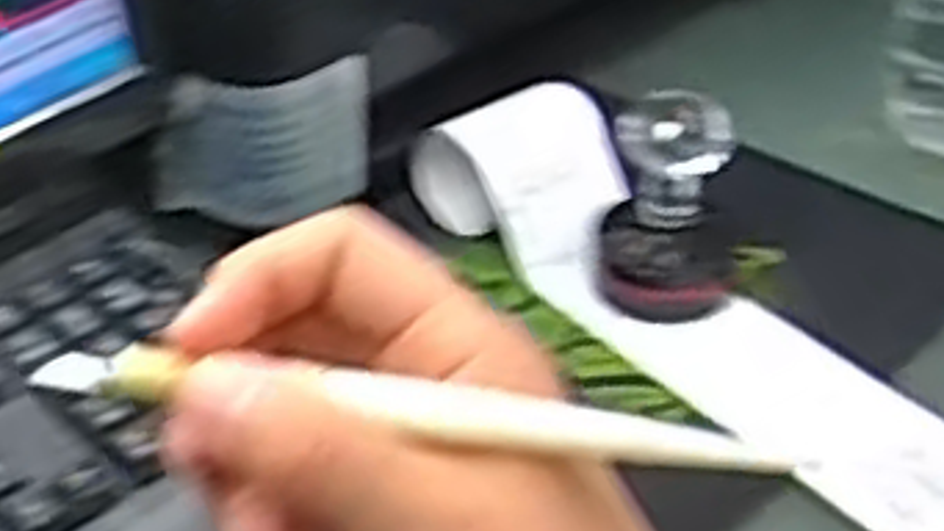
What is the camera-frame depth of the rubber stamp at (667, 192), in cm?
60.3
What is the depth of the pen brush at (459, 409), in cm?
32.8
